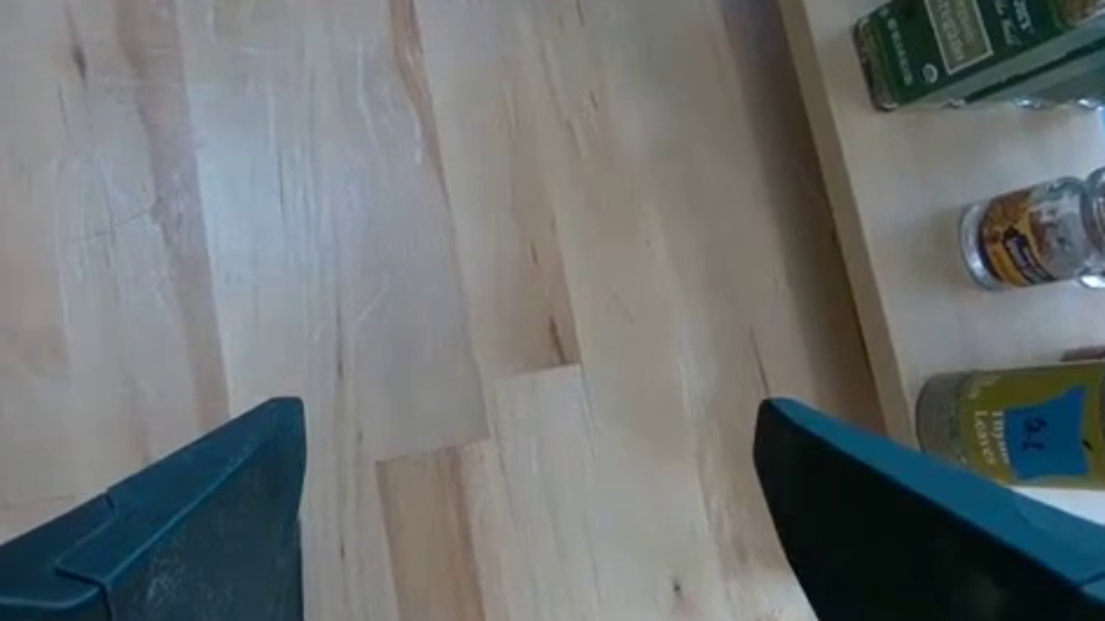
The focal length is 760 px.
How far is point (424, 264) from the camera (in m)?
0.272
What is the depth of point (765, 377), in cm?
32.5
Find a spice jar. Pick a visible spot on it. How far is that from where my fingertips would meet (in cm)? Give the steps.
Where the fingertips would meet: pixel (534, 426), depth ≈ 10.9 cm
Spice jar: pixel (1068, 227), depth ≈ 29.0 cm
Ahead = object depth - fingertip depth = 29.0 - 10.9 = 18.1 cm
Right of the fingertips ≈ 22.4 cm
Down from the fingertips ≈ -4.6 cm
Distance = sqrt(ahead^2 + right^2 + down^2) = sqrt(18.1^2 + 22.4^2 + (-4.6)^2) = 29.2 cm
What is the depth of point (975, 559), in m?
0.066
